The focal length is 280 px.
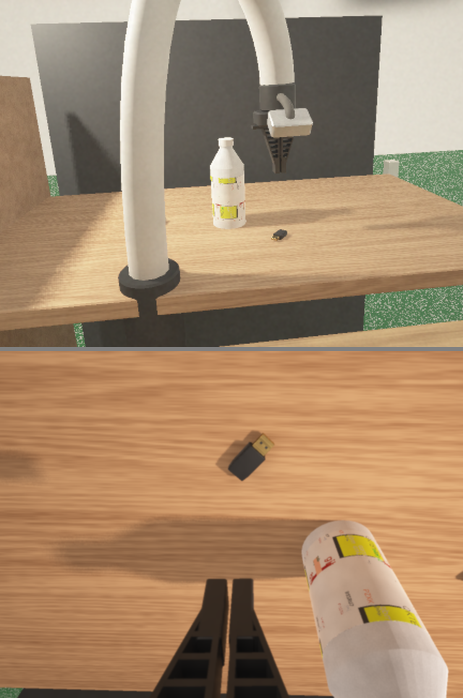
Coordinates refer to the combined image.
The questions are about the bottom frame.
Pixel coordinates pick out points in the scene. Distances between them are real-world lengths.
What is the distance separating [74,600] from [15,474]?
0.519 ft

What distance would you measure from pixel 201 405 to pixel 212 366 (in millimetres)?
27

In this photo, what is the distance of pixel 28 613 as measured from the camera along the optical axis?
1.174ft

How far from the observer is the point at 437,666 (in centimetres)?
14.4

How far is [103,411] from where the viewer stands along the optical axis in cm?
21.2

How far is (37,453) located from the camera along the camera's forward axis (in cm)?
23.6

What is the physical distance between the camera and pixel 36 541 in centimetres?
29.0

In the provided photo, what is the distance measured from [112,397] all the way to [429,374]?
219mm

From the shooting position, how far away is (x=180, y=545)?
27.9 centimetres

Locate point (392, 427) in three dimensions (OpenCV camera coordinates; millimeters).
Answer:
(119, -72, 199)

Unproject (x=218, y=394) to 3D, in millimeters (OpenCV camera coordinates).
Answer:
(-9, -91, 198)

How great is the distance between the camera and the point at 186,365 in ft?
0.624

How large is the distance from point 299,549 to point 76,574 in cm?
23.7

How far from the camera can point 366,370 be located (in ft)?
0.593
